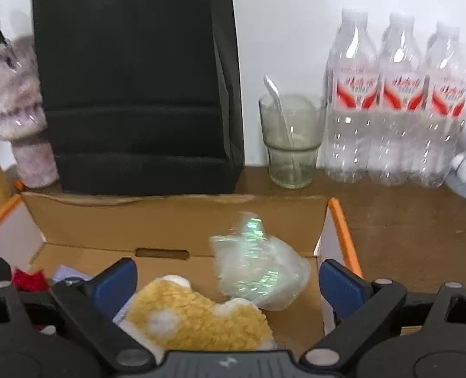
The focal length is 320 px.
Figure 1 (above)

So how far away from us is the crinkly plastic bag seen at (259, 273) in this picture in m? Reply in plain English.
0.229 m, roughly.
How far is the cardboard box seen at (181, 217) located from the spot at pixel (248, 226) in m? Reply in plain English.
0.077 m or so.
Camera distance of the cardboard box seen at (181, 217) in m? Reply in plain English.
Roughly 0.292 m.
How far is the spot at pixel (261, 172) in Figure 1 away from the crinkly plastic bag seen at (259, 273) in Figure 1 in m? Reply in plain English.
I'd say 0.252 m.
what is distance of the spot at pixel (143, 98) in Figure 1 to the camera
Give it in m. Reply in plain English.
Around 0.343 m.
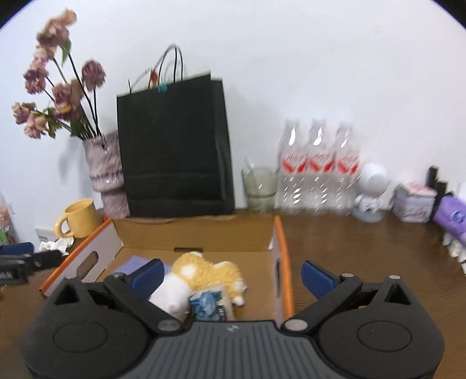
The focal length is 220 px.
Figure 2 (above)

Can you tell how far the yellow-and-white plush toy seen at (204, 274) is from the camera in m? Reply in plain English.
Around 0.265 m.
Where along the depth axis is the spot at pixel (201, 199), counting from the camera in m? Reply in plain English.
Its depth is about 0.462 m.
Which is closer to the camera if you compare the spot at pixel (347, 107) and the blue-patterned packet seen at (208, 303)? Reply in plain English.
The blue-patterned packet seen at (208, 303), by the look of it.
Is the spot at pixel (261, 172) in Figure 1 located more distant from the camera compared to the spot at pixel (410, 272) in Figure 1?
Yes.
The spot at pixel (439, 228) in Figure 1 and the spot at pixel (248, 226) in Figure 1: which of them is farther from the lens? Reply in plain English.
the spot at pixel (439, 228) in Figure 1
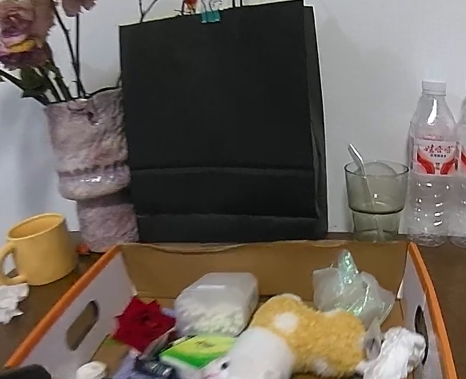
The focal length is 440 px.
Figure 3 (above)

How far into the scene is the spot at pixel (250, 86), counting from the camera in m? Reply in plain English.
Estimated at 0.512 m.
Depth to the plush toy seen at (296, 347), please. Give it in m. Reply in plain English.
0.327 m, roughly.
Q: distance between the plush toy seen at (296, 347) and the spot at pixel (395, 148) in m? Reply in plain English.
approx 0.369 m
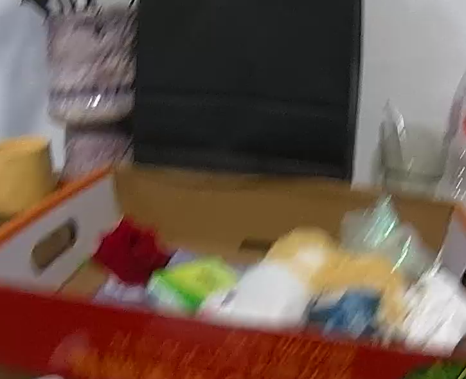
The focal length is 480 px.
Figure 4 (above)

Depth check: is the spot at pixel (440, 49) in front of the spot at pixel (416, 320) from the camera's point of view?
No.
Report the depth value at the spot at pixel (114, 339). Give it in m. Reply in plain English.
0.232 m or so.
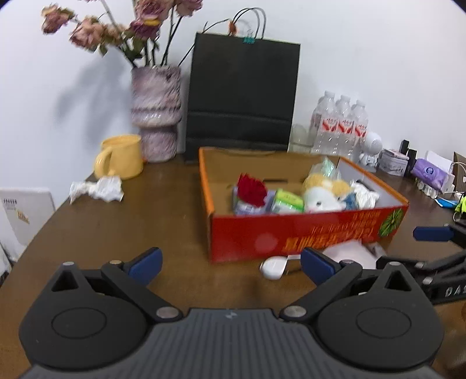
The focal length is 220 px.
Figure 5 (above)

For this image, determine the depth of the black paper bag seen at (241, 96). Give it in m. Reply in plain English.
Approximately 0.470 m.
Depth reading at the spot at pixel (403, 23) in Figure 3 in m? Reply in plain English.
The camera is 0.532 m from the spot at pixel (403, 23) in Figure 3.
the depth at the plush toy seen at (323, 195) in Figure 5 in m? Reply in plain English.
0.321 m, roughly.
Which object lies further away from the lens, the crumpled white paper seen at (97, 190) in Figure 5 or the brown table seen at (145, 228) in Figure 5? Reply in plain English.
Probably the crumpled white paper.
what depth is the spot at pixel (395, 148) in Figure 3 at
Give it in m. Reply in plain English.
About 0.591 m.
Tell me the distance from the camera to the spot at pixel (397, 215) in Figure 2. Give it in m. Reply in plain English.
That's 0.453 m.
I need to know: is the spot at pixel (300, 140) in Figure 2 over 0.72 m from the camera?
No.
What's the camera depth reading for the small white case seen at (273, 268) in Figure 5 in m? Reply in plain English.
0.233 m or so.
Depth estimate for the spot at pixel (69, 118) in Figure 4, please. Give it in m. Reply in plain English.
0.579 m, roughly.
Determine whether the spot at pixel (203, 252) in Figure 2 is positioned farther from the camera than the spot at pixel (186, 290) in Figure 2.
Yes.
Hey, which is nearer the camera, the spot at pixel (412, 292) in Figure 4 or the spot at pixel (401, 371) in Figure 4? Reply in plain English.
The spot at pixel (401, 371) in Figure 4, I think.
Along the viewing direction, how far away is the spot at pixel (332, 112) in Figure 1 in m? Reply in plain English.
The spot at pixel (332, 112) in Figure 1 sits about 0.377 m away.
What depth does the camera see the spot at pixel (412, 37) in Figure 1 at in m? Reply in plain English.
About 0.319 m from the camera.
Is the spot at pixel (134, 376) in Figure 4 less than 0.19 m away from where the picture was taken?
No.
